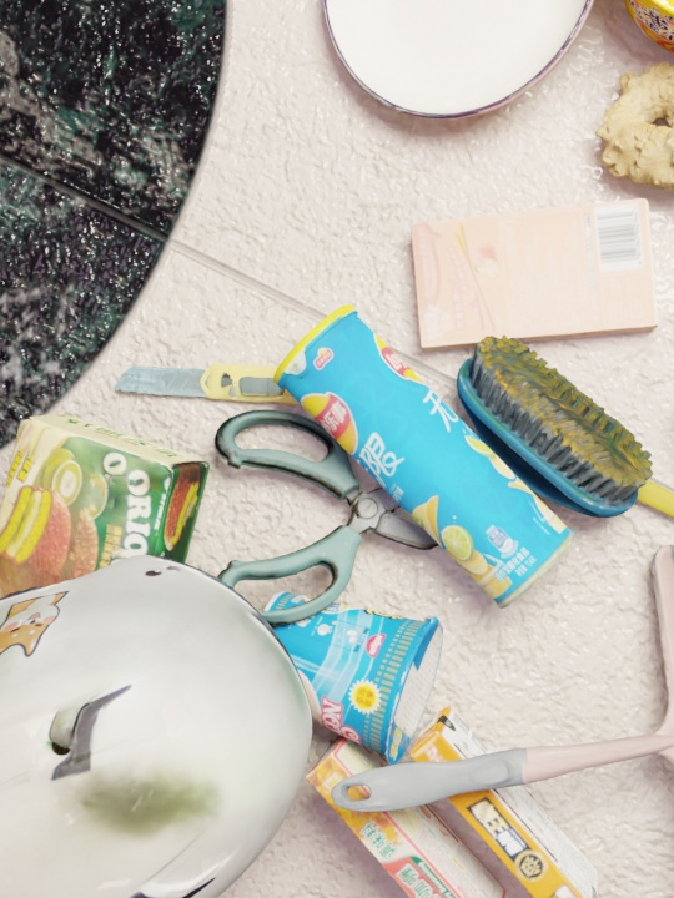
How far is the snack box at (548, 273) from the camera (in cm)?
76.0
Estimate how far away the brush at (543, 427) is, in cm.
74.2
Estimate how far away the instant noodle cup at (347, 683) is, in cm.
75.4
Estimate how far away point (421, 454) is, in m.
0.70
